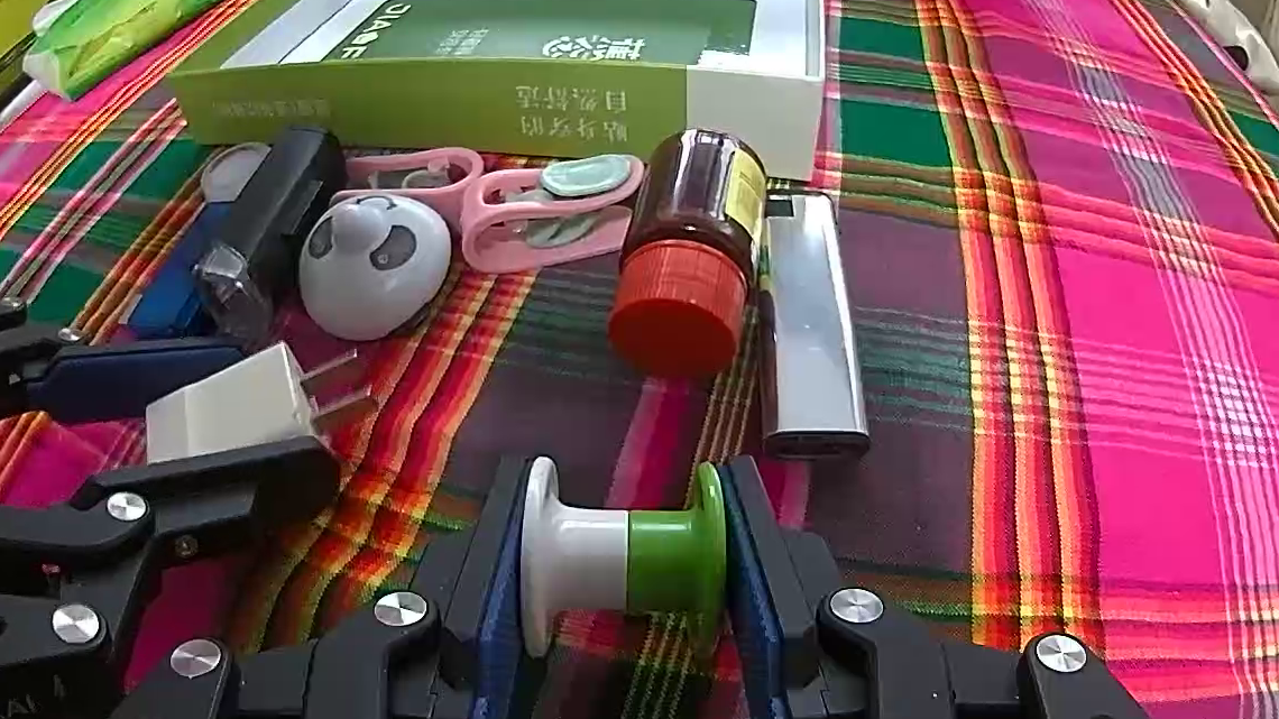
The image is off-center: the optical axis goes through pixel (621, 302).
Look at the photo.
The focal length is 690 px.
Prompt: What is the 3D position of the spool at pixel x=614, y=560 relative to the camera, given as x, y, z in m with axes x right, y down, z forward?
Response: (-0.001, 0.039, 0.100)

